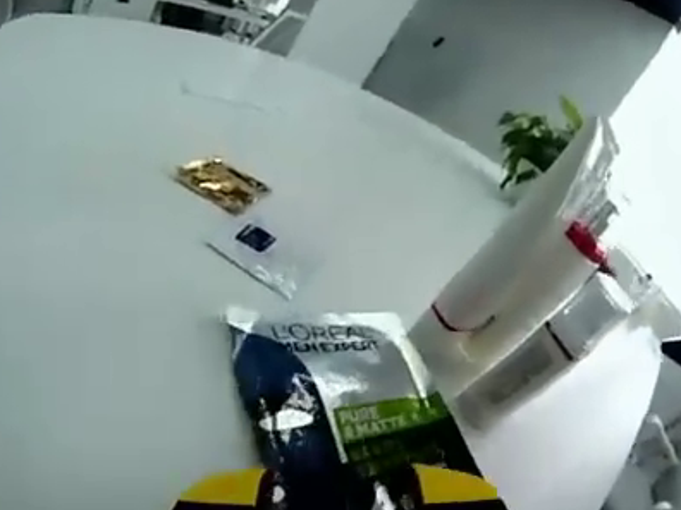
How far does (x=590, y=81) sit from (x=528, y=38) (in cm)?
65.0

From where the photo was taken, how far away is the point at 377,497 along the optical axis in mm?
137

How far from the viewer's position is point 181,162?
27.7 centimetres

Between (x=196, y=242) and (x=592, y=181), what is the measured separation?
23.8cm

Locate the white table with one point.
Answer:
[6, 287]

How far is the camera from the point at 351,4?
2305mm

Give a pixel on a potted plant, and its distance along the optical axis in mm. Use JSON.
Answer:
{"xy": [535, 143], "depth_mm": 850}

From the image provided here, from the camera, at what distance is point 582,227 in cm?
19.7

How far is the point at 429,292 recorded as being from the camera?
305mm

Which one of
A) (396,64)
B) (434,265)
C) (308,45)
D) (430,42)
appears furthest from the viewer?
(396,64)

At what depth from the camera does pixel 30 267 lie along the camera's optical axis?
0.451 ft

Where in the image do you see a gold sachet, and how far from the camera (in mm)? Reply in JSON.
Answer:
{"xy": [219, 184], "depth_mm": 274}

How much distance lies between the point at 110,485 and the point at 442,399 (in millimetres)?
193

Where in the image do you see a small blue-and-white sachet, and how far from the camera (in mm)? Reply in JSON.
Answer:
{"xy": [255, 242], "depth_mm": 242}

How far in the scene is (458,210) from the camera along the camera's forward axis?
55.9 cm

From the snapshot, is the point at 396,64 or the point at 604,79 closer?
the point at 604,79

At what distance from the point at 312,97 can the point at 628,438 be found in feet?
2.55

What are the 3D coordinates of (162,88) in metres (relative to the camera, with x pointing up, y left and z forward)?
(0.219, 0.221, 0.388)

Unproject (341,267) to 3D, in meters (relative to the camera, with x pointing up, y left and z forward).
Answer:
(-0.009, -0.001, 0.269)

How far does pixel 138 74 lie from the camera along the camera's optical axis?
1.302 ft

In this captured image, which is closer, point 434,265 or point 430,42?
point 434,265
